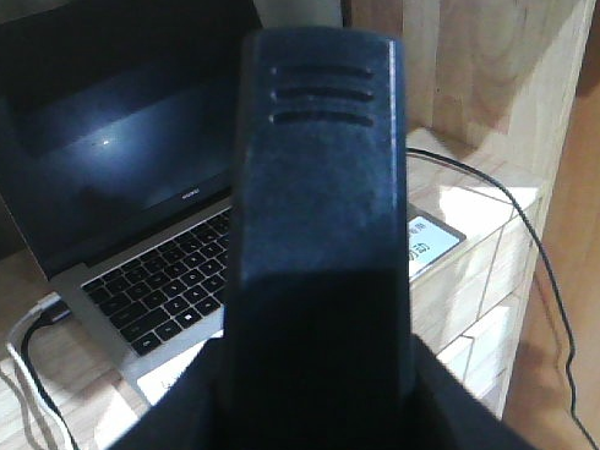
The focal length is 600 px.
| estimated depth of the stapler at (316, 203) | 9 centimetres. |
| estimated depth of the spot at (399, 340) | 9 centimetres. |
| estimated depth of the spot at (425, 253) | 55 centimetres. |
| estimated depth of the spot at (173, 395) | 9 centimetres. |
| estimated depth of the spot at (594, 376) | 86 centimetres. |
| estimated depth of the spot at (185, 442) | 7 centimetres. |
